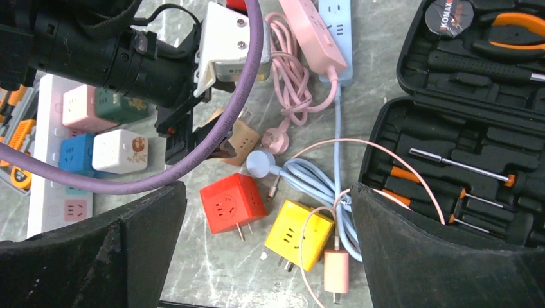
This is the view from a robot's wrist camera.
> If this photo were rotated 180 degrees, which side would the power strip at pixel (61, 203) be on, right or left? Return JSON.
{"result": "right"}
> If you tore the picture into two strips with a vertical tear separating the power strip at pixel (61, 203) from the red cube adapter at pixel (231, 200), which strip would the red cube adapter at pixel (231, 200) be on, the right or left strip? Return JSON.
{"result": "right"}
